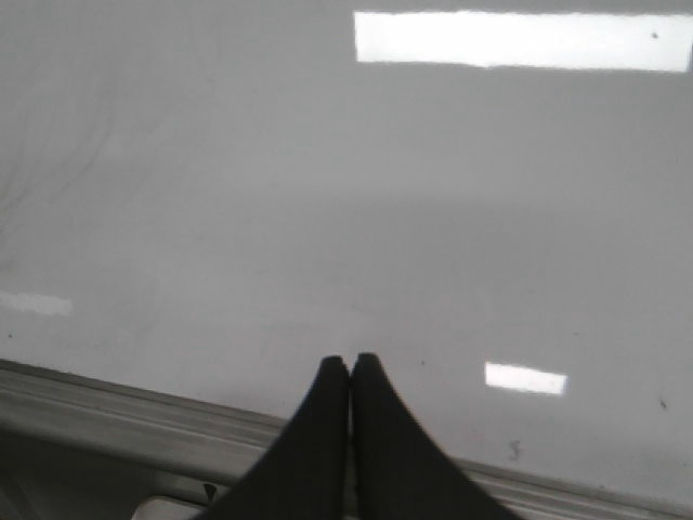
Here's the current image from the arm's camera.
How far is pixel <408, 42> from where the picture was taken? Tell me briefly. About 0.172 m from the camera.
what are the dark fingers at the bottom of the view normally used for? gripping and picking things up
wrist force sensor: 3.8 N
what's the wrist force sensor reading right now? it's reading 3.8 N.
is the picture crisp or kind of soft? kind of soft and grainy
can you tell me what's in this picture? a dark two-fingered gripper points at a plain pale grey surface with bright white rectangular patches and a few small dark specks, with a metallic-looking edge along the bottom.
